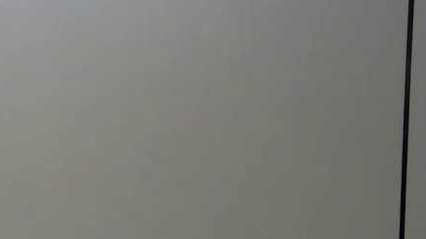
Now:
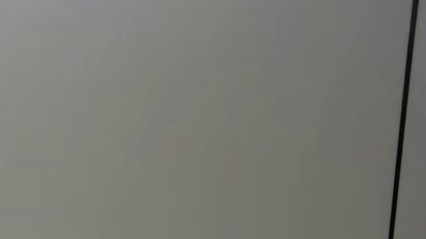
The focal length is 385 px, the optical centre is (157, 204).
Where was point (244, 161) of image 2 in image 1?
[254, 203]
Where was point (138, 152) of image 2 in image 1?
[150, 194]
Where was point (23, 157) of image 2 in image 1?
[34, 197]
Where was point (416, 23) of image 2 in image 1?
[410, 79]
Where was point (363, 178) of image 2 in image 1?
[369, 219]
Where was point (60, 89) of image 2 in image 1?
[75, 132]
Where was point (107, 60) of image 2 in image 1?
[122, 107]
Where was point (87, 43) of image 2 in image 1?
[103, 90]
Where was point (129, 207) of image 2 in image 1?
out of view
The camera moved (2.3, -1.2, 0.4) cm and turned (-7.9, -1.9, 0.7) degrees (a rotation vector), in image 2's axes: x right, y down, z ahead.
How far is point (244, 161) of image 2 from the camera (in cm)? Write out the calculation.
In image 1: (254, 203)
Lens distortion: small
Without the rotation = (254, 203) rotated by (7.9, 1.9, -0.7) degrees = (268, 148)
Shift in x = 268 - 244 = 24 px
Pixels from centre = 268 - 157 = 111 px
Depth = (focal length * move right - pixels from centre * move ahead) / shift = (385 * 2.3 - 111 * 0.4) / 24 = (885.5 - 44.4) / 24 = 841.1 / 24 = 35.0 cm
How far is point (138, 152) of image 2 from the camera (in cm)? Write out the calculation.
In image 1: (150, 194)
Lens distortion: small
Without the rotation = (150, 194) rotated by (7.9, 1.9, -0.7) degrees = (162, 140)
Shift in x = 162 - 138 = 24 px
Pixels from centre = 162 - 157 = 5 px
Depth = (focal length * move right - pixels from centre * move ahead) / shift = (385 * 2.3 - 5 * 0.4) / 24 = (885.5 - 2) / 24 = 883.5 / 24 = 36.8 cm
